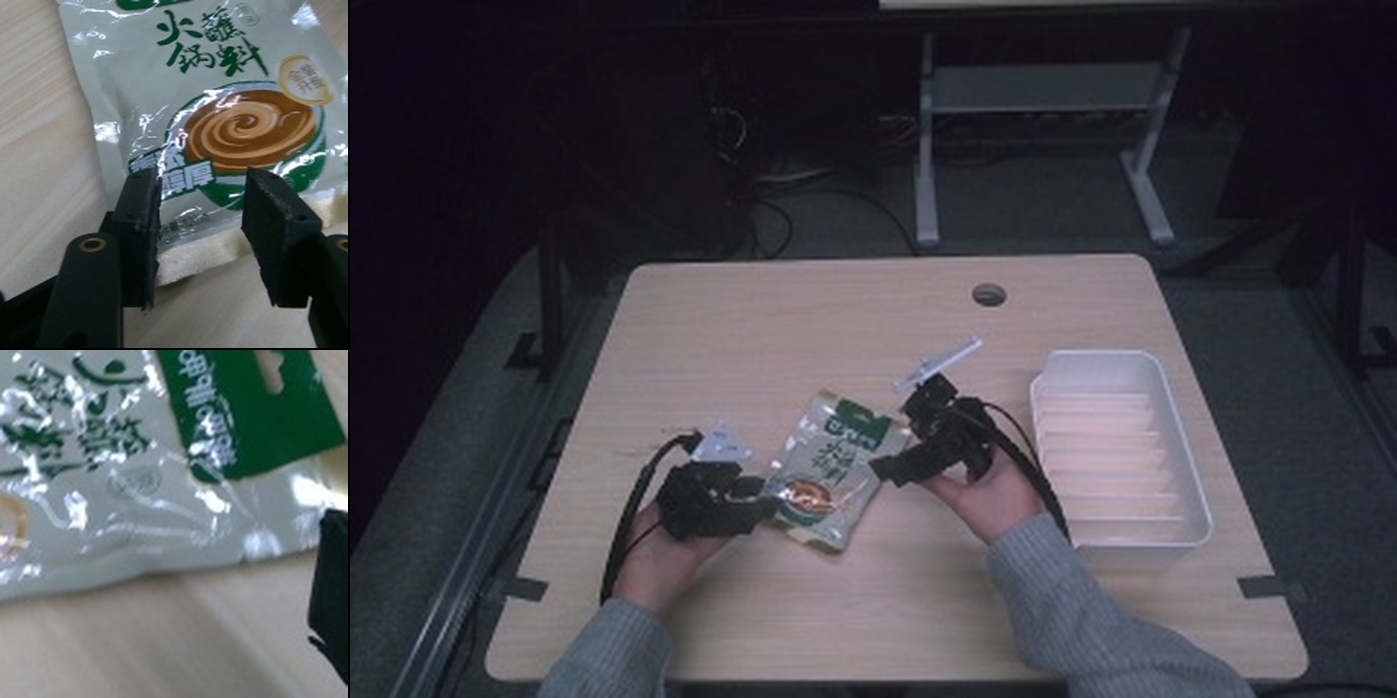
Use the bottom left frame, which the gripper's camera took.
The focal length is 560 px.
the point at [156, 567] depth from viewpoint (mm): 185
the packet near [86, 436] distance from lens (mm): 188
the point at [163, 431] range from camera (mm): 194
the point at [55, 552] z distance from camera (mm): 179
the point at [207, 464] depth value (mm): 190
